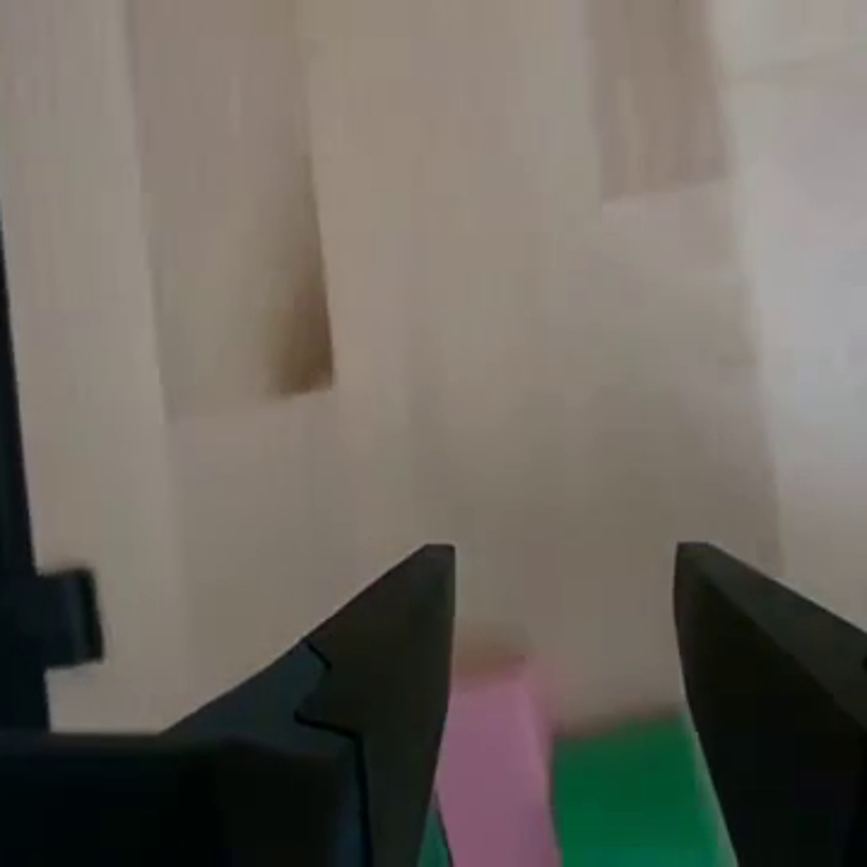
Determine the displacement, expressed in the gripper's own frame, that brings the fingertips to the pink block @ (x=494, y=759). Left: 11 mm / down: 62 mm / forward: 32 mm
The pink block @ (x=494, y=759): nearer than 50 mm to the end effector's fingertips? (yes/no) No
